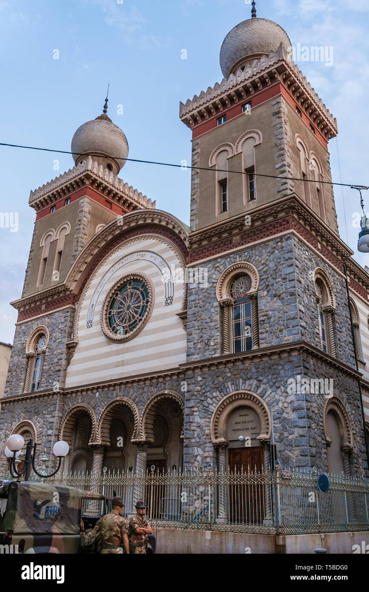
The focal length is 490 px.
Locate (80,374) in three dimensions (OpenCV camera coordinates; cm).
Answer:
(-496, 376, 2364)

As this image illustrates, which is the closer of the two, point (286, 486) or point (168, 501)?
point (286, 486)

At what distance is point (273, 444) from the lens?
1518cm

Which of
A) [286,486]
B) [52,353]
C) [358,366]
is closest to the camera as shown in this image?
[286,486]

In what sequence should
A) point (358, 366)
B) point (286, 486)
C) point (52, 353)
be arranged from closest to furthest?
point (286, 486), point (358, 366), point (52, 353)

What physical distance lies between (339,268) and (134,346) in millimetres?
9570

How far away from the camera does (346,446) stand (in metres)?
17.5

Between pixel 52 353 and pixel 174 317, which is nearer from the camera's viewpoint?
pixel 174 317

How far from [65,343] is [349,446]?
14062 millimetres

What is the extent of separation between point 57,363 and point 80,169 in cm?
1134

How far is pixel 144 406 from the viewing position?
20.3m

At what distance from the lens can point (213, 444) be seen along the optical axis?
55.7 feet

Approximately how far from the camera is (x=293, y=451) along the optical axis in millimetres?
15070

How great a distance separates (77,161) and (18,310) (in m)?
10.3

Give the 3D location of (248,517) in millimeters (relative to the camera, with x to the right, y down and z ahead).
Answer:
(2047, 7125, 15883)

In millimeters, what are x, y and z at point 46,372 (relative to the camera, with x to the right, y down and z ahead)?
(-6975, 3870, 25016)

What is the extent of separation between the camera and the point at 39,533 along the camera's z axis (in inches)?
341

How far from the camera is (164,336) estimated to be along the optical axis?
21.1 m

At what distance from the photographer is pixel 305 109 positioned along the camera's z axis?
22.7 m

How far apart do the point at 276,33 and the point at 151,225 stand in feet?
37.0

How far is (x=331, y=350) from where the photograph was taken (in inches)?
744

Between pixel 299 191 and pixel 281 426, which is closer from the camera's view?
pixel 281 426
